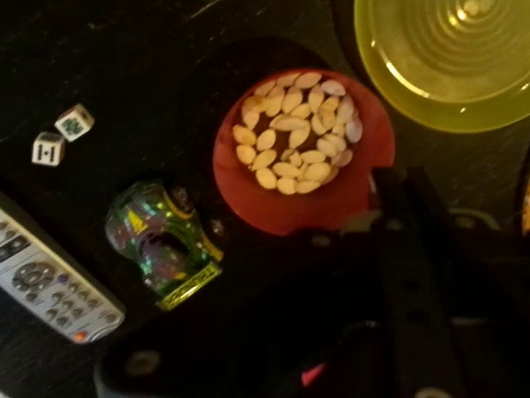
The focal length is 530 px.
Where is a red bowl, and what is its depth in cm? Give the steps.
Location: (275, 212)
Edges: (260, 229), (343, 75)
Size in pixels = sqrt((343 - 260)^2 + (229 - 75)^2) = 175 px
Physical size ≈ 11.8 cm
Distance = focal length * physical size / size in pixels = 530 * 11.8 / 175 = 35.7 cm
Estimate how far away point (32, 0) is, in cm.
32.3
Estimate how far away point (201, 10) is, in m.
0.340
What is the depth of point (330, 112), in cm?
36.7
